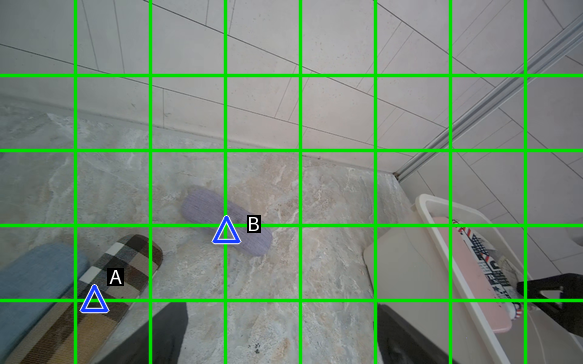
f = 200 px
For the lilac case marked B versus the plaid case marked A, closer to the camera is the plaid case.
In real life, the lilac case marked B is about 15.9 cm long.
